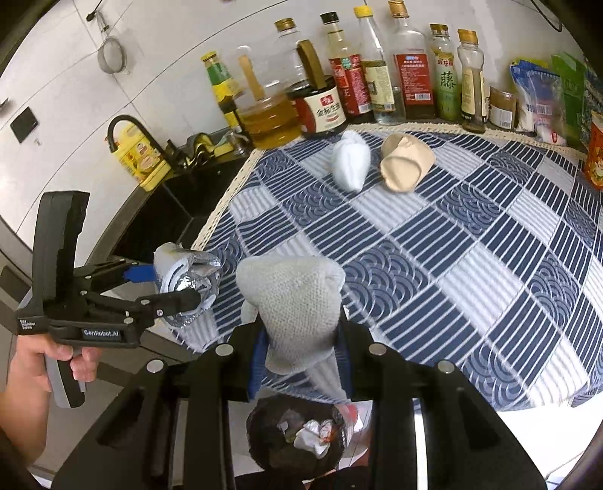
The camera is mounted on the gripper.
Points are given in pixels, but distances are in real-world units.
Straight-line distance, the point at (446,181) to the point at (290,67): 13.6 inches.
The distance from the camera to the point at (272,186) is 14.8 inches.
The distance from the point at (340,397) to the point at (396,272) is 5.1 inches.
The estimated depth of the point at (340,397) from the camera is 6.7 inches.
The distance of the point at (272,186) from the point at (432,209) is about 9.9 inches.
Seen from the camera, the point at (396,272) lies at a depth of 8.5 inches.
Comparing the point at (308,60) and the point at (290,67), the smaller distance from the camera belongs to the point at (308,60).
